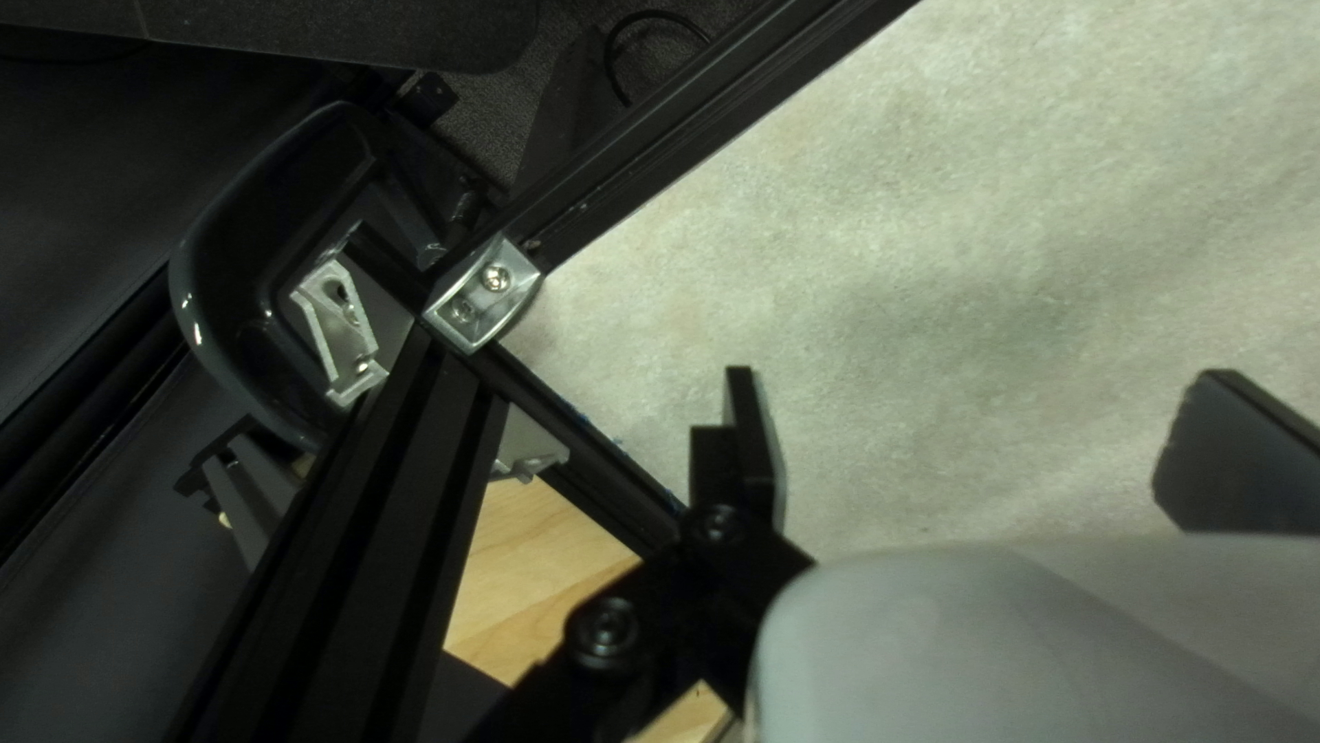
* **width of the silver bracket seen at (483, 289):** 2.3 cm
* **the silver bracket seen at (483, 289) z-depth:** 22.6 cm
* **object length the silver bracket seen at (483, 289):** 3.4 cm
